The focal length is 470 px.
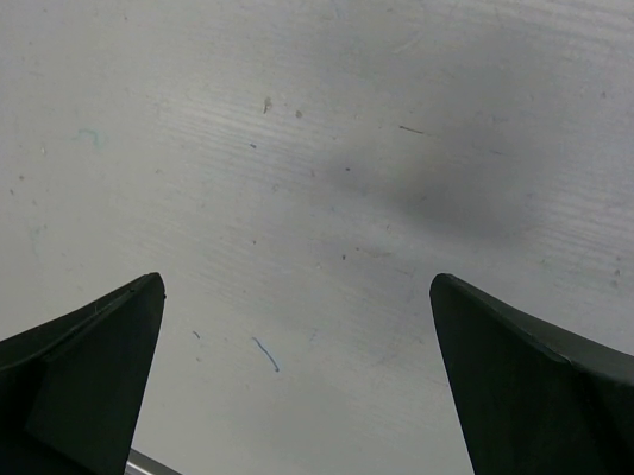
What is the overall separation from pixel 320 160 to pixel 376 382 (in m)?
0.117

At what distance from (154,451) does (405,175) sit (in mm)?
271

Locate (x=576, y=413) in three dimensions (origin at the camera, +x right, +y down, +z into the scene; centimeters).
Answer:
(4.0, 2.8, 7.4)

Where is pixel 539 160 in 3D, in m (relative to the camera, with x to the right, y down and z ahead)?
(0.083, -0.029, 0.176)

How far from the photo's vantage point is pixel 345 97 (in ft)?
0.627

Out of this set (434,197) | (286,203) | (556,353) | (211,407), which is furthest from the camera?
(211,407)

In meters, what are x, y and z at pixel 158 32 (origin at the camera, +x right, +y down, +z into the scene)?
(-0.072, -0.093, 0.207)

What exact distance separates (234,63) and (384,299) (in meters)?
0.126

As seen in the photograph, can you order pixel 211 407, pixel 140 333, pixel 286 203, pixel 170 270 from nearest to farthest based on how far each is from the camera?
1. pixel 140 333
2. pixel 286 203
3. pixel 170 270
4. pixel 211 407

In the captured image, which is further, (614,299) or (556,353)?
(614,299)

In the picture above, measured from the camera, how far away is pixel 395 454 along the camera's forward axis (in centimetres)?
25.5

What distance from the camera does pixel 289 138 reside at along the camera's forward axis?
8.11 inches

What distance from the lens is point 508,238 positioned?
7.52 inches

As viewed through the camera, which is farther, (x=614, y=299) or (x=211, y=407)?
(x=211, y=407)

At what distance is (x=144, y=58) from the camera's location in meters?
0.215

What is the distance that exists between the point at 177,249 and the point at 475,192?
0.154m

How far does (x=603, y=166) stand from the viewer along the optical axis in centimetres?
17.0

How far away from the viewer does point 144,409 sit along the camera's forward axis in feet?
1.033

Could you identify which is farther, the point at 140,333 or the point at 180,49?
the point at 180,49

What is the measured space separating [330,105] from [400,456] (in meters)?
0.188

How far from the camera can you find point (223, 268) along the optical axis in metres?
0.246

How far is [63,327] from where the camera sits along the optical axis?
0.317 feet

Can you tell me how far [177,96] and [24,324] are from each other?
8.77 inches
